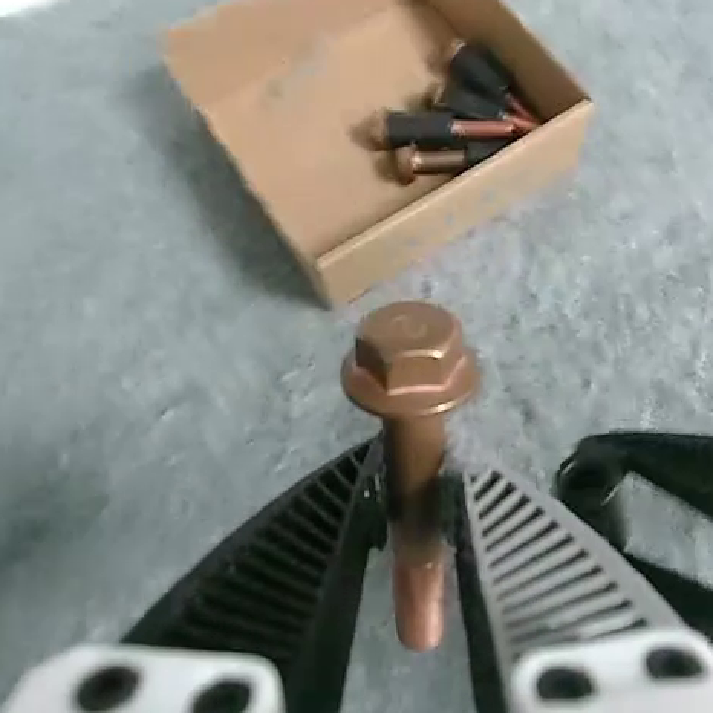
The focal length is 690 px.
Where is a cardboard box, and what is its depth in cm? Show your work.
Position in the image: (286, 68)
Edge pixels: (244, 177), (510, 13)
Size in pixels = √((510 − 244)² + (177 − 13)²) = 312 px
True size ≈ 15.6 cm
Depth = focal length × true size ÷ size in pixels = 690 × 15.6 ÷ 312 = 34.5 cm
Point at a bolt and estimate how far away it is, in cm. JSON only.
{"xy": [409, 371], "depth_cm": 10.5}
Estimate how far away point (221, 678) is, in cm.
7.2
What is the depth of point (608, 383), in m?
0.318
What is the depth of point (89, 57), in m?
0.387
